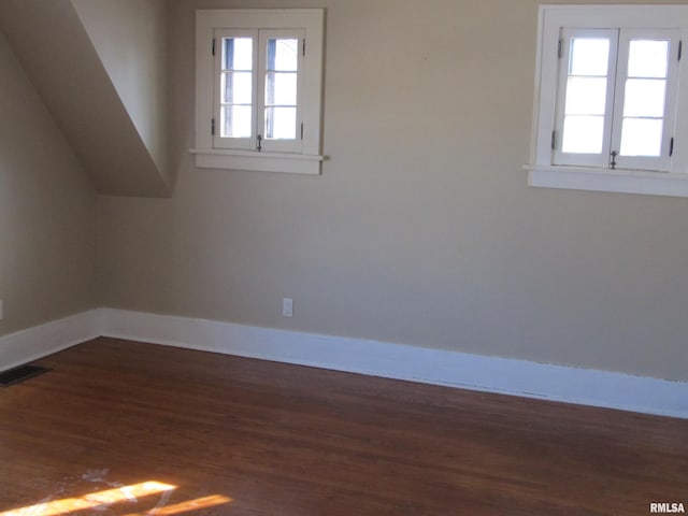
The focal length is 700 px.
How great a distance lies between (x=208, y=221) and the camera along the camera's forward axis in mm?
4512

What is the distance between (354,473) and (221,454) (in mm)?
603

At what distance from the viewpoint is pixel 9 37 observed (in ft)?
12.5

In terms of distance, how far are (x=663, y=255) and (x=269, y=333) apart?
234 centimetres

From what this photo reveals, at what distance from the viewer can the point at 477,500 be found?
9.14 ft

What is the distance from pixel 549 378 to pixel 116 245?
2.93 m

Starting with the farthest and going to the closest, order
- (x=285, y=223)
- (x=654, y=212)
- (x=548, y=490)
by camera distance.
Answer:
(x=285, y=223), (x=654, y=212), (x=548, y=490)

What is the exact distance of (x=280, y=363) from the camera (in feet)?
14.3

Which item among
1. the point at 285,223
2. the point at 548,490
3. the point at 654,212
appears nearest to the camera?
the point at 548,490

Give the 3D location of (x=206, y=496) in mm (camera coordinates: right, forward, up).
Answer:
(-538, 2744, -934)

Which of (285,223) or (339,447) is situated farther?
(285,223)

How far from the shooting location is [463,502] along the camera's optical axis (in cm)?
276

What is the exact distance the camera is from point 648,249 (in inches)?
146

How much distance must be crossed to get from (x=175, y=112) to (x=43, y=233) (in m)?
1.11

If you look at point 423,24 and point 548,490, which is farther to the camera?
point 423,24

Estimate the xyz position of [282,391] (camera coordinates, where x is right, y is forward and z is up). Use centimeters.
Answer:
(-34, 388, -74)

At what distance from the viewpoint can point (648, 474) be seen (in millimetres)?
3047

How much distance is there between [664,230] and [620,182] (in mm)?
342

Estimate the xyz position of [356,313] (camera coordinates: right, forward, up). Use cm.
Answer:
(8, 425, -34)

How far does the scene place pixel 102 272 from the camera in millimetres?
4809

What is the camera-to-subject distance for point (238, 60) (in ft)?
14.0

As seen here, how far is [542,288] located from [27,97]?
315cm
